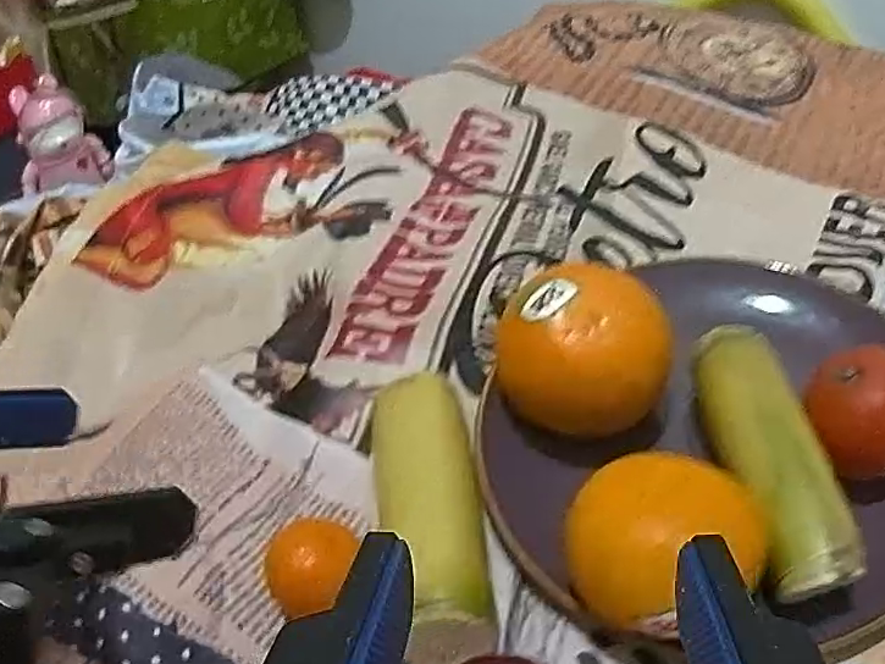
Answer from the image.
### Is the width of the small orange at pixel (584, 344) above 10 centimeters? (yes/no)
No

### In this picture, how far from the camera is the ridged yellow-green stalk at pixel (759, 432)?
24.8 centimeters

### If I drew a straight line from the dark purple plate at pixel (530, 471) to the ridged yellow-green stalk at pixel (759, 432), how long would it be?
8.5 centimeters

